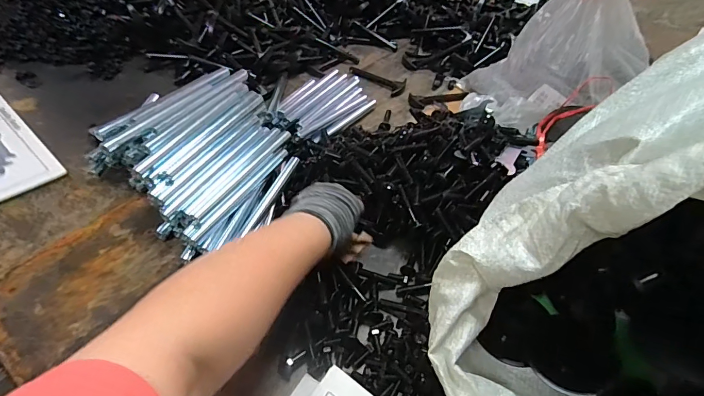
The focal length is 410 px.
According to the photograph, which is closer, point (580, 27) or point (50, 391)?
point (50, 391)

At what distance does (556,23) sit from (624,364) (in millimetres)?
493

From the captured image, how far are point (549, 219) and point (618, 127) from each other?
10.5 cm

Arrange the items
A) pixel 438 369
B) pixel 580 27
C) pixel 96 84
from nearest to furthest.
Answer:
pixel 438 369 → pixel 580 27 → pixel 96 84

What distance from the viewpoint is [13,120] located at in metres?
0.636

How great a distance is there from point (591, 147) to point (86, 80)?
32.37 inches

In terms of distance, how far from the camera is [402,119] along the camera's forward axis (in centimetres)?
72.9

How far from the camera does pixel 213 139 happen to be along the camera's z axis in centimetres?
51.6

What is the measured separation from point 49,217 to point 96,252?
9.9 cm

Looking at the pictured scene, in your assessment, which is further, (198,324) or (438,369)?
(438,369)

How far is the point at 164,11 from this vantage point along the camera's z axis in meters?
0.769

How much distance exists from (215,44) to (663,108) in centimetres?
72.5

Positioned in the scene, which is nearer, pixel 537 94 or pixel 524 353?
pixel 524 353

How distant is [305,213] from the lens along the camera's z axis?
38.8cm

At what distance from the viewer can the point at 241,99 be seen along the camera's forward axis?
56.4cm

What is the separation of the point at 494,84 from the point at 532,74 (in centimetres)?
8.8

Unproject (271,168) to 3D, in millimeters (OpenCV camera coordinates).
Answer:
(-107, -40, 537)

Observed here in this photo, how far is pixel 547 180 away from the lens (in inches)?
13.87

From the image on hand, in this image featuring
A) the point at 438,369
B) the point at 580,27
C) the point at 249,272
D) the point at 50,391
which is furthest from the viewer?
the point at 580,27

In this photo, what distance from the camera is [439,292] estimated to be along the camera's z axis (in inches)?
12.92

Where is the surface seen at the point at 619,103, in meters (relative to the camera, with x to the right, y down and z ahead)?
(0.239, -0.085, 0.371)

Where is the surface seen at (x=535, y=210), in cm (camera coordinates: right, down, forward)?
(13.7, 0.9, 30.8)

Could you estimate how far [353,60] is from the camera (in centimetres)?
86.8
